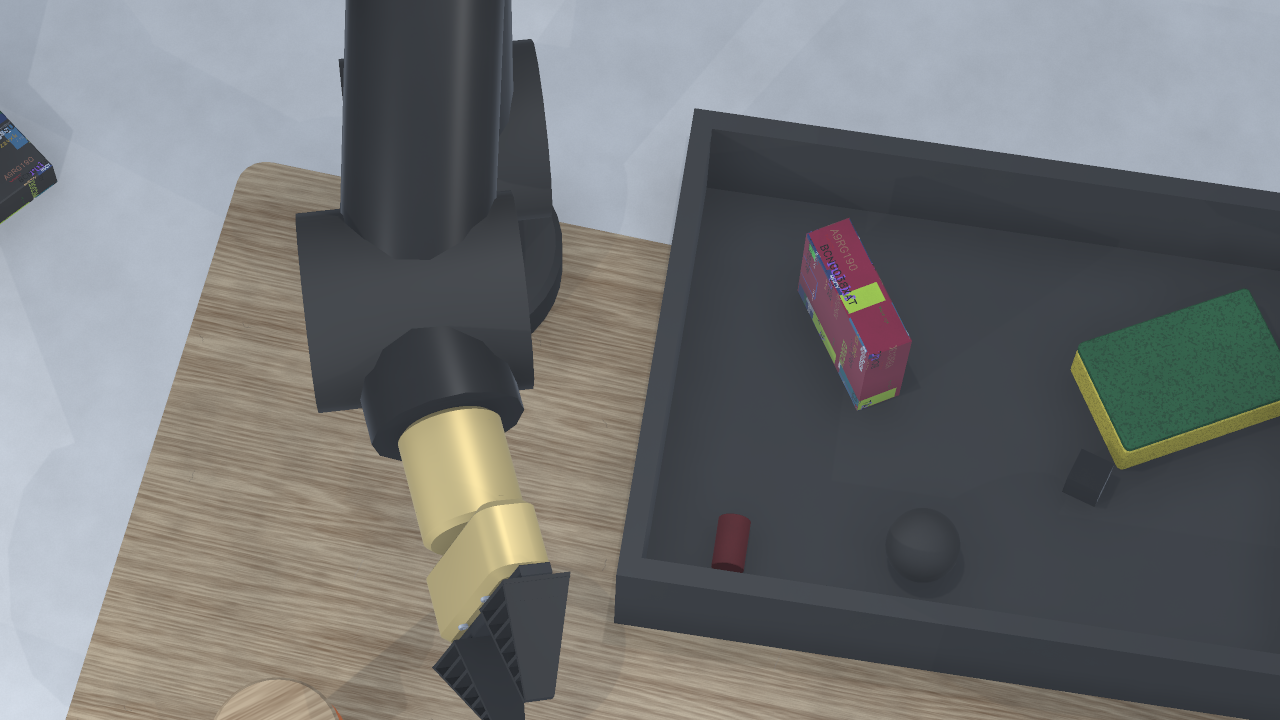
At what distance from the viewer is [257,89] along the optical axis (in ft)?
6.21

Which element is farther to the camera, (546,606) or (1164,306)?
(1164,306)

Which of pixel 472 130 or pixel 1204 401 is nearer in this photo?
pixel 472 130

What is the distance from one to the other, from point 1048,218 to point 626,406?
0.28 metres

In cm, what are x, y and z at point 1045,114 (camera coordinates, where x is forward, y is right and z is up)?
(189.7, 25.2, 15.3)

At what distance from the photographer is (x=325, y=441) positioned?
70.46 inches

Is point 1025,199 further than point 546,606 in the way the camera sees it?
Yes

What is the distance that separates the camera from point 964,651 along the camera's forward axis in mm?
1701

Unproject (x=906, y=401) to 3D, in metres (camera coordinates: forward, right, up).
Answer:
(1.807, 0.158, -0.025)

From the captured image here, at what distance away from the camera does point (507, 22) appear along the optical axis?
1.56 metres

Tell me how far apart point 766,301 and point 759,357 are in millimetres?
38

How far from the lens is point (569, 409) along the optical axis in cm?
180.2

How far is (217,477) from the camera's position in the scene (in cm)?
177.8

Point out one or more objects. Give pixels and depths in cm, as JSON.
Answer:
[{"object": "cylinder", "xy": [731, 543], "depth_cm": 174.5}]

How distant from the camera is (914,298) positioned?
6.024 ft

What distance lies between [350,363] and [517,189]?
223mm

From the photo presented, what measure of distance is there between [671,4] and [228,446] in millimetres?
403

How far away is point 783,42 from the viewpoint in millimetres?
1915
